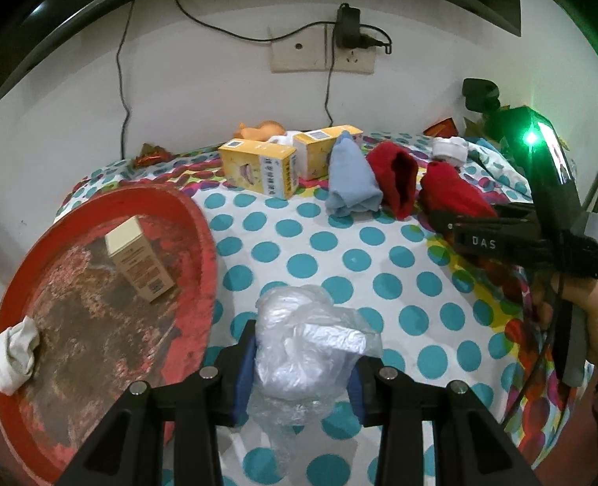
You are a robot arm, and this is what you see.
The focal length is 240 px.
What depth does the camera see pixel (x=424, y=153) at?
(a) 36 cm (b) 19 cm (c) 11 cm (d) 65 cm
a

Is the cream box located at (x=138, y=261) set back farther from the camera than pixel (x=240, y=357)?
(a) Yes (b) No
a

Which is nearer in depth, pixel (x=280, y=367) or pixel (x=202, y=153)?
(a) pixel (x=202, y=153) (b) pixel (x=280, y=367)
b

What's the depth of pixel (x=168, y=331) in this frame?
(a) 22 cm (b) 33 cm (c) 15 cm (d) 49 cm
c

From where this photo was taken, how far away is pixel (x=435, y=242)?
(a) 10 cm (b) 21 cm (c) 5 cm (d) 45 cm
b

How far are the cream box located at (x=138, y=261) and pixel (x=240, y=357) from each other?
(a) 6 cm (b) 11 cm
b

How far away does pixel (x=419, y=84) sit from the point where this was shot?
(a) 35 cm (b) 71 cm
a

